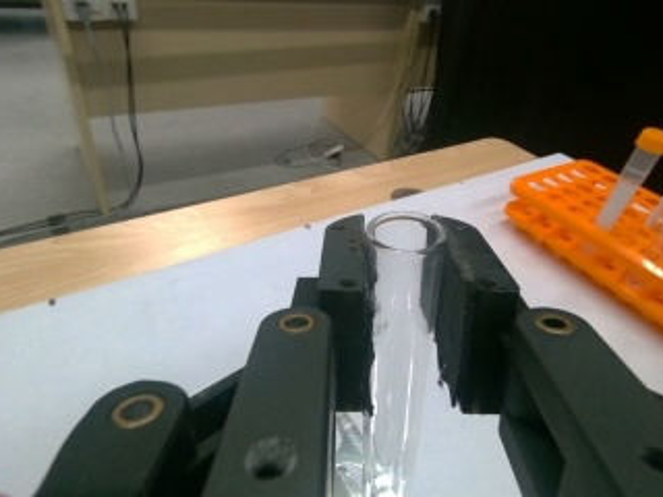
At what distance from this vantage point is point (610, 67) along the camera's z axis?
1039 mm

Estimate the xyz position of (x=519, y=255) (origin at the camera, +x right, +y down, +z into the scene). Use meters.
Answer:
(0.169, 0.007, 0.397)

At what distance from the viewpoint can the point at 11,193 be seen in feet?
5.26

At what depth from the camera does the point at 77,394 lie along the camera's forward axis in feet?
0.83

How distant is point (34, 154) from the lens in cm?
183.1

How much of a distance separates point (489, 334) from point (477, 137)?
4.859 feet

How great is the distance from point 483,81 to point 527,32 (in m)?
0.19

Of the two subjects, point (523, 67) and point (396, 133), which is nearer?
point (523, 67)

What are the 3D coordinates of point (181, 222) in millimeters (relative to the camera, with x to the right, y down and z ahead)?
(-139, -24, 422)

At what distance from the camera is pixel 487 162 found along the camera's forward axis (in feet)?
1.93

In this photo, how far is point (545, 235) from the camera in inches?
15.49

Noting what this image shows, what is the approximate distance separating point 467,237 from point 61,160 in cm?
206.4

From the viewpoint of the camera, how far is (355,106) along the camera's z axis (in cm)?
203.2

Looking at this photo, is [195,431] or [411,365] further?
[411,365]

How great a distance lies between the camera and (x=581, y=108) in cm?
113.0

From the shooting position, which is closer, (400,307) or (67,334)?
(400,307)

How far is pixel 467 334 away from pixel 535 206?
357 millimetres
